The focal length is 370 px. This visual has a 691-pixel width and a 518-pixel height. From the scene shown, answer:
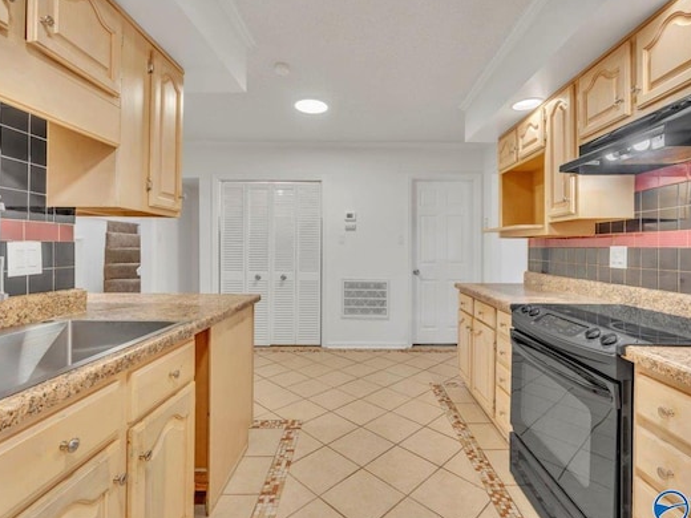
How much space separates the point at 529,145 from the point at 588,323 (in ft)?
4.63

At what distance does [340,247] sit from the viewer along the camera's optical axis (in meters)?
4.17

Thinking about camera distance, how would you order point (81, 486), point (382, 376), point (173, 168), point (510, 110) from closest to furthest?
point (81, 486) → point (173, 168) → point (510, 110) → point (382, 376)

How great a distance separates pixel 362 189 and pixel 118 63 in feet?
9.38

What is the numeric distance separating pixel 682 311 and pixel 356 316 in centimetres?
301

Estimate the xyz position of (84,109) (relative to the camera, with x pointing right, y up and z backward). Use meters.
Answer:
(-0.90, 0.52, -1.32)

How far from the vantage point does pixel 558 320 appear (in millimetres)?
1506

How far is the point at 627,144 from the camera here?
1.32 metres

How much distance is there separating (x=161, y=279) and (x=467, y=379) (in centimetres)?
365

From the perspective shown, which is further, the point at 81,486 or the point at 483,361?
the point at 483,361

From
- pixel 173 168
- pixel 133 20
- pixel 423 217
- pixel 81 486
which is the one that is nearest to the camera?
pixel 81 486

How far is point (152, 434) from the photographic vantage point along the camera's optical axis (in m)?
1.15

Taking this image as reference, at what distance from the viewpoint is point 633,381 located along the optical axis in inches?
42.4

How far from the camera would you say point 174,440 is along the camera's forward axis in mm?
1300

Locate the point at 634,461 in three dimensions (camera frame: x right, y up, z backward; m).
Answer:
(0.87, -0.61, -1.07)

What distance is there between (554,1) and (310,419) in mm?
2671

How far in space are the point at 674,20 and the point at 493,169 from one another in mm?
2620

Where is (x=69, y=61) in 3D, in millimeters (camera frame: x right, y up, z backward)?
(-887, 640, -1236)

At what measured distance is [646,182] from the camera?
177 cm

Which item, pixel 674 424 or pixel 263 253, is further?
pixel 263 253

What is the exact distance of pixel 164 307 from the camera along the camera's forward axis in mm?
1782

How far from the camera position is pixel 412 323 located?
4.22 meters

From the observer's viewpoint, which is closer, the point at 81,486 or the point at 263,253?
the point at 81,486
